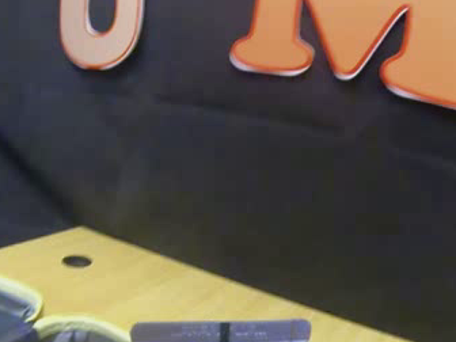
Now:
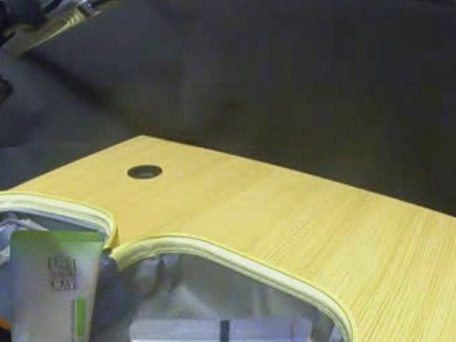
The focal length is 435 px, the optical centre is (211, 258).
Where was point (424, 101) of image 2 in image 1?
[312, 215]
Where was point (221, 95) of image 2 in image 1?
[148, 199]
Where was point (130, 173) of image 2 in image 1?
[65, 260]
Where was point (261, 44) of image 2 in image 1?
[184, 159]
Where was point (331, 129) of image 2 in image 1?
[235, 236]
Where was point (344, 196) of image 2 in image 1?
[241, 294]
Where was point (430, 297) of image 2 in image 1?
out of view
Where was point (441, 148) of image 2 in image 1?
[325, 256]
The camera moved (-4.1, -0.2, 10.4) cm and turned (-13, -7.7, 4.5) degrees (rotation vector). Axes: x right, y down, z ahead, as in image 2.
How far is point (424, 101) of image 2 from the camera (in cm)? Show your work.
Match in image 1: (312, 215)
Lens distortion: too large to triangulate
Depth: about 43.2 cm
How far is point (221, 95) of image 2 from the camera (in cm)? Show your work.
Match in image 1: (148, 199)
Lens distortion: too large to triangulate
Depth: about 59.8 cm
